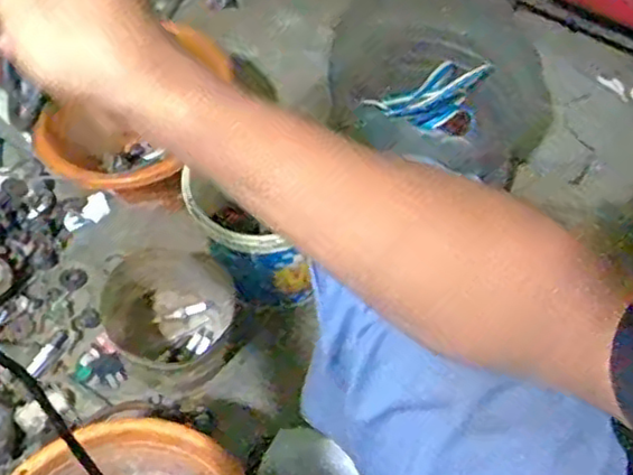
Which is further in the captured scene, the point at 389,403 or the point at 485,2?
the point at 485,2

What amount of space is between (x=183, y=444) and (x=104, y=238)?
40.5cm

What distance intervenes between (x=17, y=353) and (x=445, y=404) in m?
0.643

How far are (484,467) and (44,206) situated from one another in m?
0.779

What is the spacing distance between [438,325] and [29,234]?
75.4 cm

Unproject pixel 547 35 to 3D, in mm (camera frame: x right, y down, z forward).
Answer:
(405, -355, 1269)

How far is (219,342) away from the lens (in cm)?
89.2

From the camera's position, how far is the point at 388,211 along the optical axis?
373 mm

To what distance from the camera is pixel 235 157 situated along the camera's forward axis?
0.350m

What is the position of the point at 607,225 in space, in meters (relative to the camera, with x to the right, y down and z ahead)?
(0.385, -0.016, 0.954)

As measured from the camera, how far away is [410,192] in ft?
1.231

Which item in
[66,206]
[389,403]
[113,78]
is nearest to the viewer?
[113,78]

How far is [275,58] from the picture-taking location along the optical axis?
138.9 centimetres

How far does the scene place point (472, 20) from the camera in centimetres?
134.4

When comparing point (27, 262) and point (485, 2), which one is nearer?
point (27, 262)

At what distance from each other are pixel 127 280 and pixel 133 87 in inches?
21.57

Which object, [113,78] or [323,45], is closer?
[113,78]

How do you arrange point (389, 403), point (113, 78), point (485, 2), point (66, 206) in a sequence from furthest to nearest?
point (485, 2) > point (66, 206) > point (389, 403) > point (113, 78)

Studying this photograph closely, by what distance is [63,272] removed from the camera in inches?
38.85

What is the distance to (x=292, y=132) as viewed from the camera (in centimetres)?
35.8

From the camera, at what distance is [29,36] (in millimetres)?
310

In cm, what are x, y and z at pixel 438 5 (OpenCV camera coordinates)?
(22.9, -43.5, 136.1)

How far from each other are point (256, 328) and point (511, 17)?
767 mm
